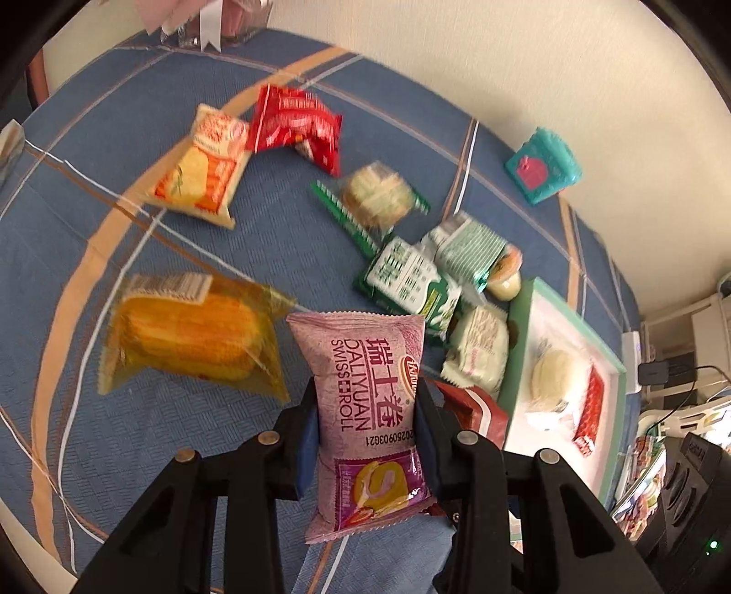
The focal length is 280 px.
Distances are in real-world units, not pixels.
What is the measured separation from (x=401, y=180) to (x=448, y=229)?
5.4cm

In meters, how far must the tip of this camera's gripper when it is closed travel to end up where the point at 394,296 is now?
0.062

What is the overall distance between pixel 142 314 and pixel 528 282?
27.7 cm

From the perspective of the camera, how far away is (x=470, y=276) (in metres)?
0.184

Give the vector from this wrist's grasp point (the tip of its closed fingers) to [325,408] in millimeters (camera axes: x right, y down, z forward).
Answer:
(-14, -1, -34)

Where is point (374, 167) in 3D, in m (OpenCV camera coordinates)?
(0.008, -0.113, 0.197)

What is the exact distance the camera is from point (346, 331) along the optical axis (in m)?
0.106

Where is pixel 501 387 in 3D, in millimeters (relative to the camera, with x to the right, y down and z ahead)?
(108, 58, 197)

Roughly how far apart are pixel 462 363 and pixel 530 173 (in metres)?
0.281

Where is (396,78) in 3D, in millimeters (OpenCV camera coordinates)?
(45, -329, 288)

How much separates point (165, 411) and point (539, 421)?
286mm

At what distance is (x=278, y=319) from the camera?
0.536ft

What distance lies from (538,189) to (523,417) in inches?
11.05

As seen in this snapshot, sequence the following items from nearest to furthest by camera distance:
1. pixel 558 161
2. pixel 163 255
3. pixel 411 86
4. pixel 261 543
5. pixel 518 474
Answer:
pixel 261 543 < pixel 518 474 < pixel 163 255 < pixel 558 161 < pixel 411 86

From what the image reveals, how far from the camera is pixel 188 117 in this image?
169 mm

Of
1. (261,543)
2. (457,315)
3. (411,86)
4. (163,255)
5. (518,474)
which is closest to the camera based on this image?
(261,543)

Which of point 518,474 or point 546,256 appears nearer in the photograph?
point 518,474

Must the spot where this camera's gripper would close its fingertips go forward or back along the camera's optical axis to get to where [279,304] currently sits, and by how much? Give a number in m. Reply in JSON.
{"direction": "forward", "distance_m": 0.035}

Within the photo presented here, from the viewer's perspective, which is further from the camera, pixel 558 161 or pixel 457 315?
pixel 558 161

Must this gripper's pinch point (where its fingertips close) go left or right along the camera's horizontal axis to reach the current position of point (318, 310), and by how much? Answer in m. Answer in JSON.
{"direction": "left", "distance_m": 0.029}

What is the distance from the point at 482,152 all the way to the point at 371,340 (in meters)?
0.326

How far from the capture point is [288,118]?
15.6 centimetres

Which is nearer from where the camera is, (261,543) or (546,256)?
(261,543)

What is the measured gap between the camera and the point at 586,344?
271 mm

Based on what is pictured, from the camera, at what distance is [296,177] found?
0.628 ft

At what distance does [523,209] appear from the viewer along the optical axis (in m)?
0.295

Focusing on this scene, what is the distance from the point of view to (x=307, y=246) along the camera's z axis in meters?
0.182
